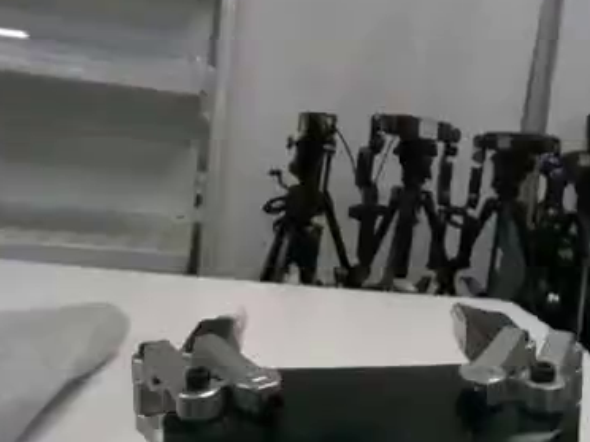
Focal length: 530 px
which one closer to camera, pixel (251,347) or pixel (417,159)? -> Pixel (251,347)
Depth reading at pixel (268,45)? -> 1.60 metres
What's the camera depth reading for pixel (578,320)? -> 1.31 metres
I'd like the distance from the camera to pixel (10,119). -> 1.38 metres
Do you think pixel (422,200) or pixel (92,257) is closer to the camera? -> Pixel (92,257)
Q: distance between pixel (578,320) and pixel (251,347)? -> 1.12 metres
Can you estimate how far pixel (417,159) is from pixel (92,257)? -> 0.77 metres
